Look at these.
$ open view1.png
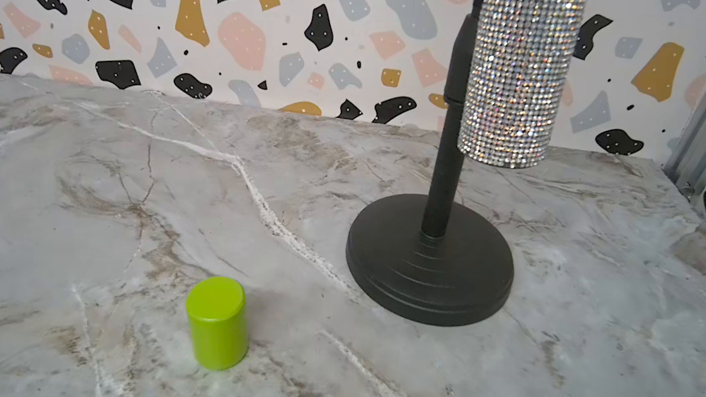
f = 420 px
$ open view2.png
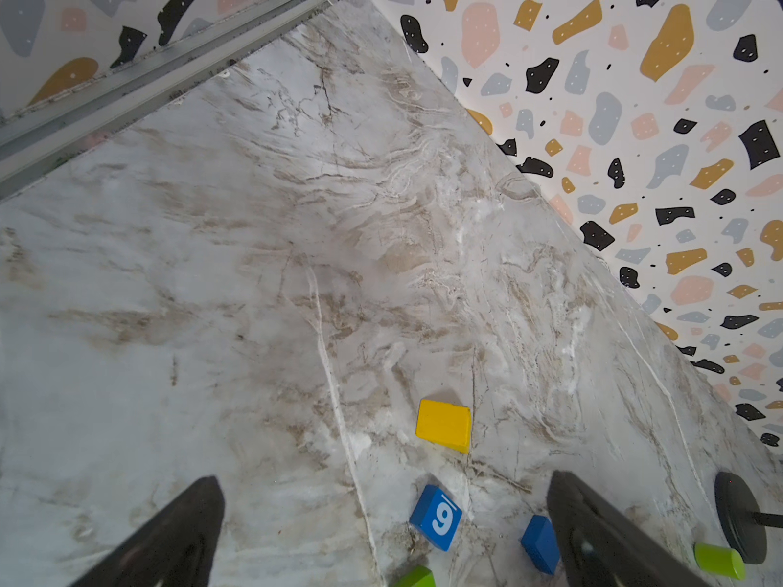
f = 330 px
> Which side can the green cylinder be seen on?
Right
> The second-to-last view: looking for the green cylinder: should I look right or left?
Left
